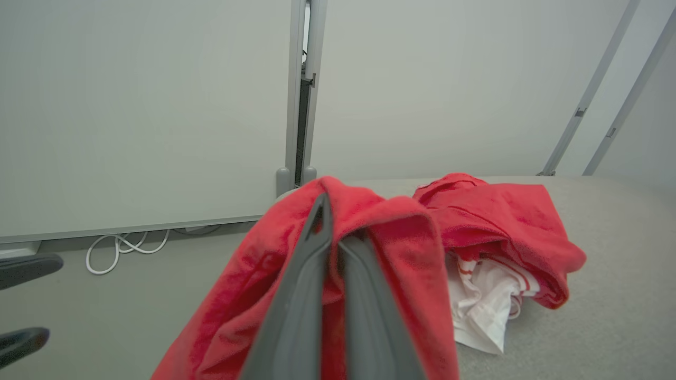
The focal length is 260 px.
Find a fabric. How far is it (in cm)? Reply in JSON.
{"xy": [489, 284], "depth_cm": 21.7}
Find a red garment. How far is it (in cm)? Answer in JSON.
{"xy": [498, 222], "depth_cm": 19.5}
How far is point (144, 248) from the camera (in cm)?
73.0
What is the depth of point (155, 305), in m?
0.591
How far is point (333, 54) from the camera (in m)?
0.632
